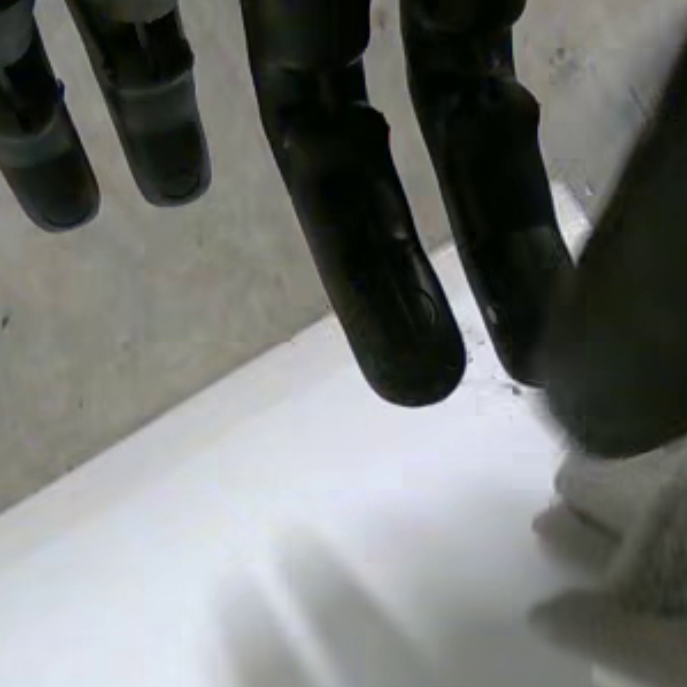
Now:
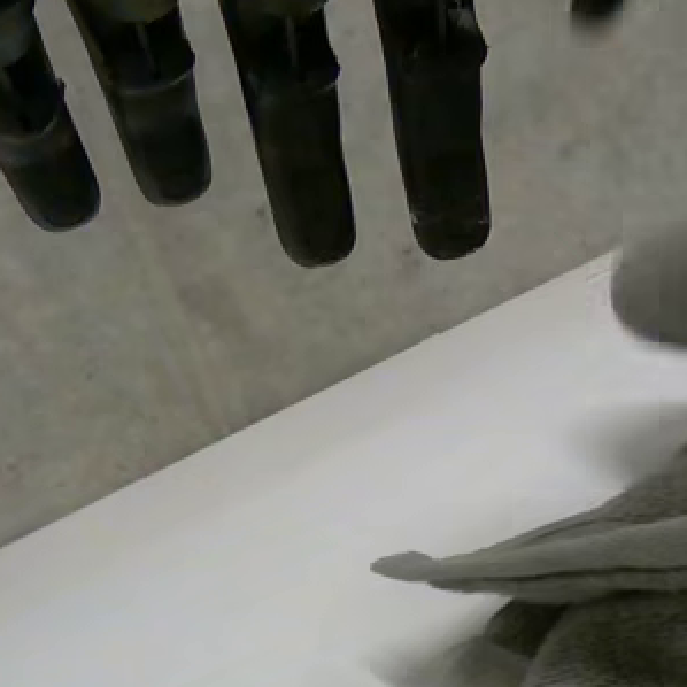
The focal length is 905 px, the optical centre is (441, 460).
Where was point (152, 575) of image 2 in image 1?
[270, 442]
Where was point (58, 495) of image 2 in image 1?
[180, 375]
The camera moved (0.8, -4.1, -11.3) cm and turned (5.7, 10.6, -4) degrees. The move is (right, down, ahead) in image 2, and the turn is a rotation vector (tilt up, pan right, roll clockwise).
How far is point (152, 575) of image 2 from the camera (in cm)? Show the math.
Same point in image 1: (270, 442)
Lens distortion: small
With the camera's turn undone = (270, 442) rotated by (-5.7, -10.6, 4) degrees = (86, 515)
Shift in x = 86 - 152 = -66 px
Pixels from centre = 86 - 441 = -355 px
Depth = (focal length * move right - pixels from centre * move ahead) / shift = (905 * 0.8 - (-355) * (-11.3)) / (-66) = (724 - 4011.5) / (-66) = -3287.5 / (-66) = 49.8 cm
